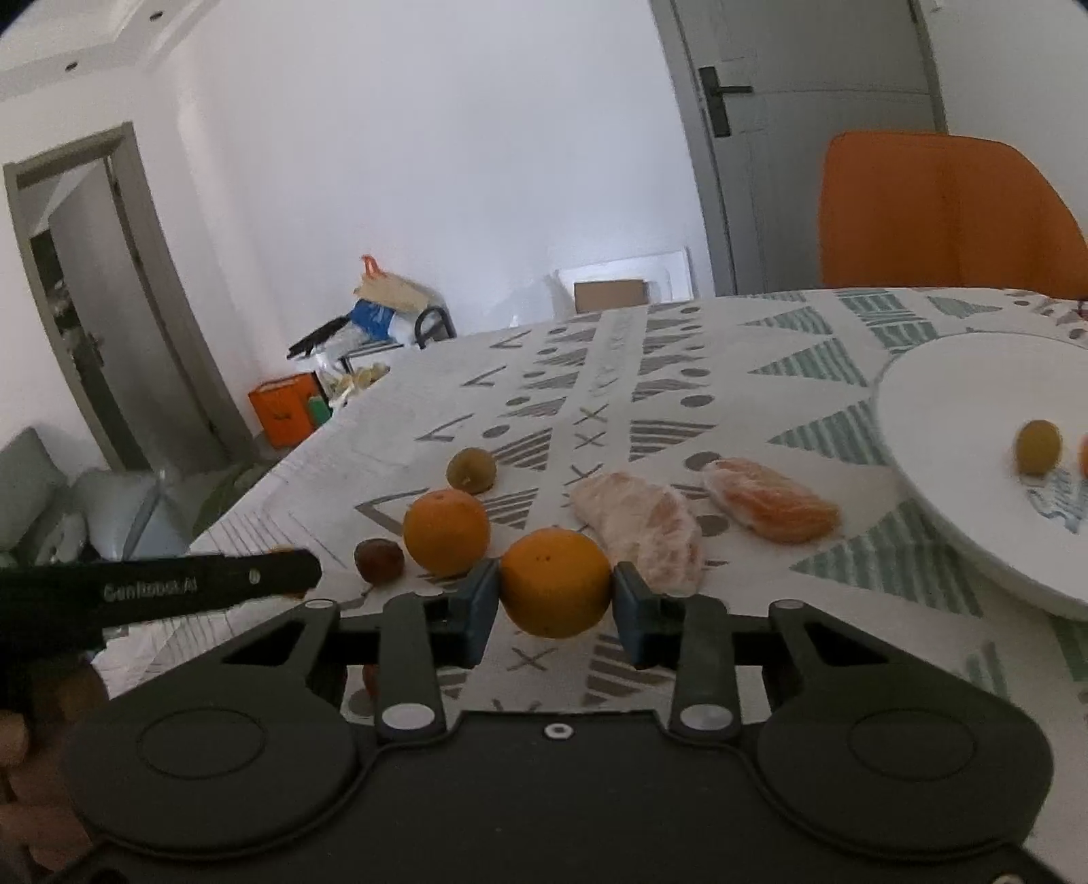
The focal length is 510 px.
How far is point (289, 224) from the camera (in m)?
1.859
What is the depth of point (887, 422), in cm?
18.1
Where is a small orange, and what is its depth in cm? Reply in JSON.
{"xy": [447, 529], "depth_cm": 21.9}
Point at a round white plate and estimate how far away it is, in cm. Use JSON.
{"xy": [953, 403], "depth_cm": 20.1}
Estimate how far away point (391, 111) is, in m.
1.498
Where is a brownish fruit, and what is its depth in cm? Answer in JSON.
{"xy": [379, 559], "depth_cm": 23.2}
